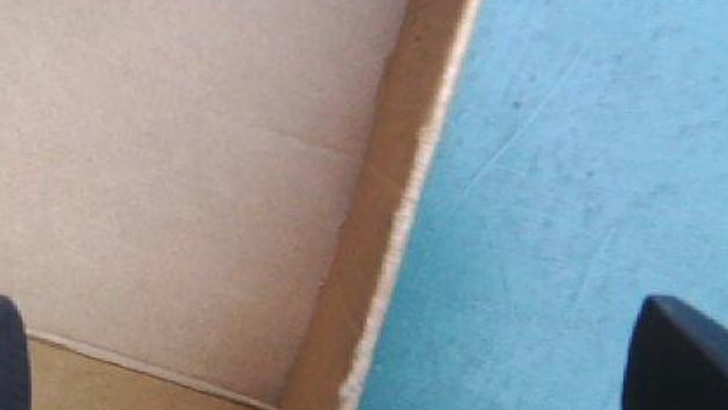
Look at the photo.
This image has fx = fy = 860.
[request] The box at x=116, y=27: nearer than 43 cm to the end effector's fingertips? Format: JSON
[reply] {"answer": true}
